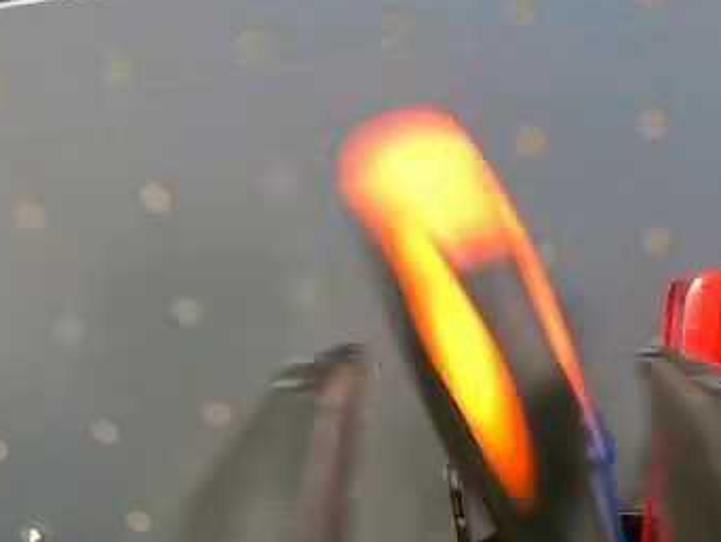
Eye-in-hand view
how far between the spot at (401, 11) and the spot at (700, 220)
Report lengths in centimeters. 7.3
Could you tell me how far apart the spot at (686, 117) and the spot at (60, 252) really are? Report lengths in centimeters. 12.5
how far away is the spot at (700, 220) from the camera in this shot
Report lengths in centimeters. 16.5
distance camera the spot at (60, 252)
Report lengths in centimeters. 16.9
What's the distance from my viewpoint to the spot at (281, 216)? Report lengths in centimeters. 16.6
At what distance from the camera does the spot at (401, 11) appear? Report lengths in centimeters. 15.3
